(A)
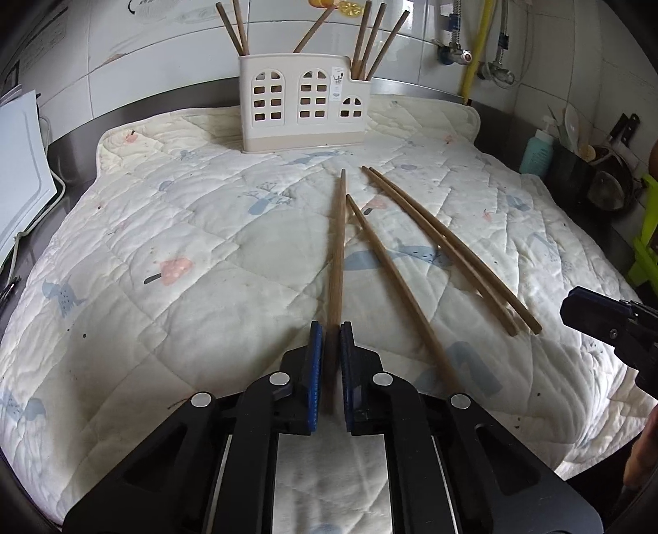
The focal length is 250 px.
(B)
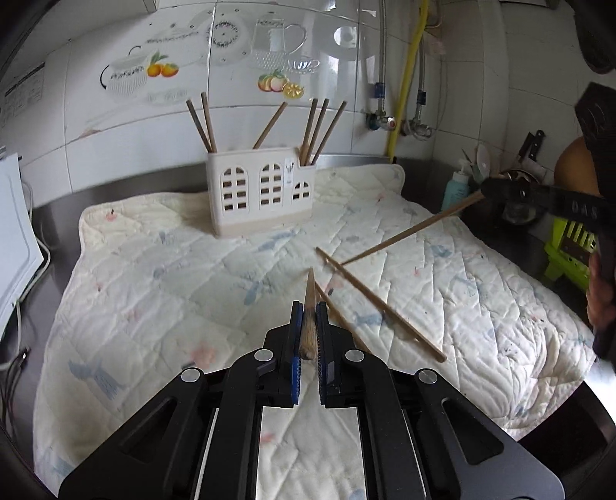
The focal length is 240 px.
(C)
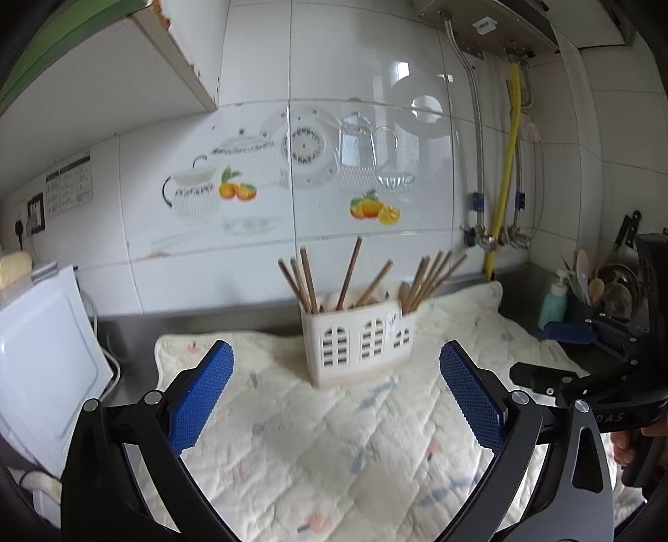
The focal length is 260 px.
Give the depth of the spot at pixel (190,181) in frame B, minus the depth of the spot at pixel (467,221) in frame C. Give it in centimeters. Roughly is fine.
-12
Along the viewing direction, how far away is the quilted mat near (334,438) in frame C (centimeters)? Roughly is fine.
30
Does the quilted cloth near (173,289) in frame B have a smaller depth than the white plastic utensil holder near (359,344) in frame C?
yes
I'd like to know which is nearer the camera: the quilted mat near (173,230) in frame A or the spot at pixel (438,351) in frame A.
spot at pixel (438,351) in frame A
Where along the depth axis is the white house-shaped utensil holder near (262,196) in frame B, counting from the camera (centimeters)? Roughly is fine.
38
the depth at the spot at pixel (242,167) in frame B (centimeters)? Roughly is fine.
34
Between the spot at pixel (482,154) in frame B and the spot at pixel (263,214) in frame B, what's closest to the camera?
spot at pixel (263,214) in frame B
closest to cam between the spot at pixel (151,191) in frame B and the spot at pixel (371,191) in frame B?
spot at pixel (151,191) in frame B
